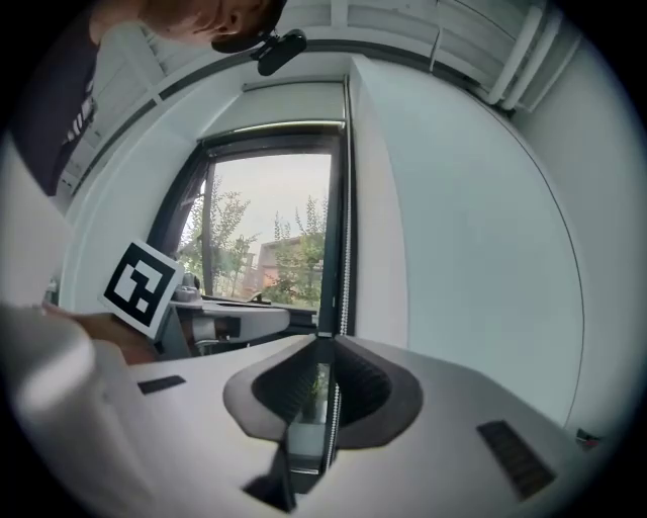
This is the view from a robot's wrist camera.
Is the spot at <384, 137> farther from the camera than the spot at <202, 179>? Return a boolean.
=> False
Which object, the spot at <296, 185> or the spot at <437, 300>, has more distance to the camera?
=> spot at <296, 185>
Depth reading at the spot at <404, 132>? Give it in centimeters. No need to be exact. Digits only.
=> 17
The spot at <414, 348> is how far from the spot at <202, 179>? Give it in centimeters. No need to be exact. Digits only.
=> 101
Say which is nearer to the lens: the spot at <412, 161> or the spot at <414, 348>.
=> spot at <414, 348>
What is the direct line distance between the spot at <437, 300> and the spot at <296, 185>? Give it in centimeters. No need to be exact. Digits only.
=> 69
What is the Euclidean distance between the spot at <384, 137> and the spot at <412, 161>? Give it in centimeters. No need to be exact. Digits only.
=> 6
